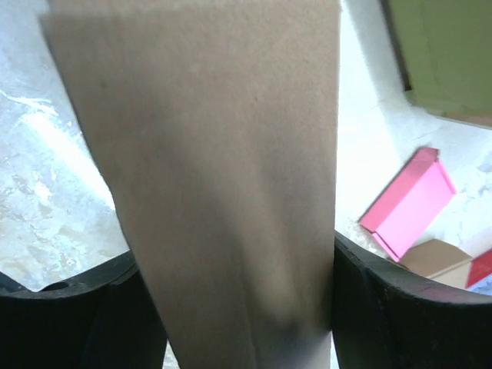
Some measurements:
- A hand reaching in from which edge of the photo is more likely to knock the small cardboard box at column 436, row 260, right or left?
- right
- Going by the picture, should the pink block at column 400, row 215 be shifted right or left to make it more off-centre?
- right
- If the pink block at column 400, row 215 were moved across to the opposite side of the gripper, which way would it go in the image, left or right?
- left
